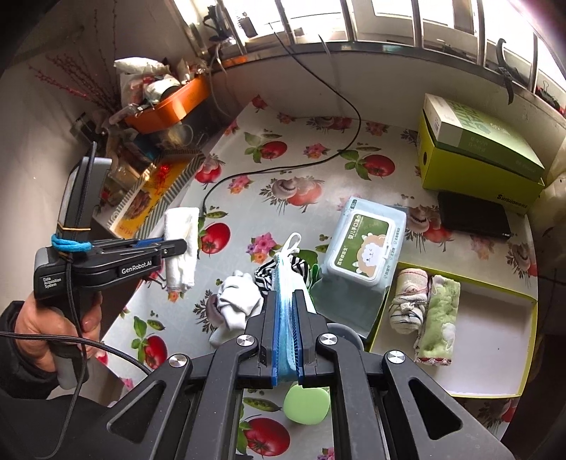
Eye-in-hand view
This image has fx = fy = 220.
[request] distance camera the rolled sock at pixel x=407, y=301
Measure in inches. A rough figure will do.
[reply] Approx. 9 inches
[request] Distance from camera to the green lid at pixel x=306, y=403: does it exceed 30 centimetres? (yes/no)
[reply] No
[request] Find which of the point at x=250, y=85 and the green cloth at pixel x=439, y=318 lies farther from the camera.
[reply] The point at x=250, y=85
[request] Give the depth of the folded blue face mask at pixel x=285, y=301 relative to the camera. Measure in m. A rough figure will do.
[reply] Approx. 0.12 metres
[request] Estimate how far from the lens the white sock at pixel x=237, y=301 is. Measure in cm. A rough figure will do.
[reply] Approx. 26 centimetres
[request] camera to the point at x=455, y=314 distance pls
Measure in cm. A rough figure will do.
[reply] Approx. 20 centimetres
